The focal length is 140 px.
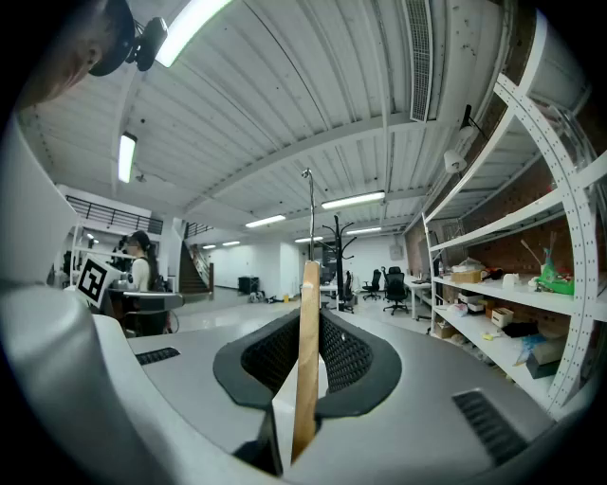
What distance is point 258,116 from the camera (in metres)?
1.275

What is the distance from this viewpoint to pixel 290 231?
20.148ft

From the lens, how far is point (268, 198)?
3252 mm

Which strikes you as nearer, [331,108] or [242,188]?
[331,108]

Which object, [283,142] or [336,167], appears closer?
[283,142]

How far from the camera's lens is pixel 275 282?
5.472 metres

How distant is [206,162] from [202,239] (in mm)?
5185

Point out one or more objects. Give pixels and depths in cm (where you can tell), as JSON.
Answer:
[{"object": "coat rack", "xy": [339, 249], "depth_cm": 124.6}, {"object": "hanger", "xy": [308, 350]}]

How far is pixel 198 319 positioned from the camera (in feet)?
9.249

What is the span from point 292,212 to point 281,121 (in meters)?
2.864

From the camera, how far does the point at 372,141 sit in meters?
1.661

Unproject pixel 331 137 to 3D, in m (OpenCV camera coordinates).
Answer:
(0.275, -1.227, 1.480)

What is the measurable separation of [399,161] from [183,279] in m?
8.146

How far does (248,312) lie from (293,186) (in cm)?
379.7

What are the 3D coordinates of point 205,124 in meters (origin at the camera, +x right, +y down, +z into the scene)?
(-1.263, -1.423, 1.230)

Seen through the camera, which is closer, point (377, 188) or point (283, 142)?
point (283, 142)

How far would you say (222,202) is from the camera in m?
3.185

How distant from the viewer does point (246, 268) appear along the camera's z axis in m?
5.973
